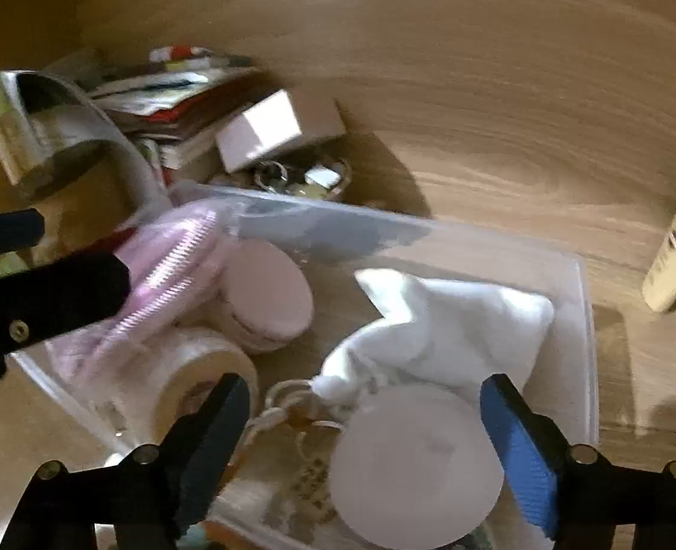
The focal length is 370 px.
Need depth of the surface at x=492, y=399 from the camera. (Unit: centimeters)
~9.7 cm
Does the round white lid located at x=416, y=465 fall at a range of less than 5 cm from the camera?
no
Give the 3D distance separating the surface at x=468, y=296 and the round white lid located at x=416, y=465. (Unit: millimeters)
~84 mm
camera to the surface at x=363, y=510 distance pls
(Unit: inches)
~4.5 in
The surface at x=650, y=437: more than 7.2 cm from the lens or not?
yes
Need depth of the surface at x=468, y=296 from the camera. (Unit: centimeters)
~16.6 cm
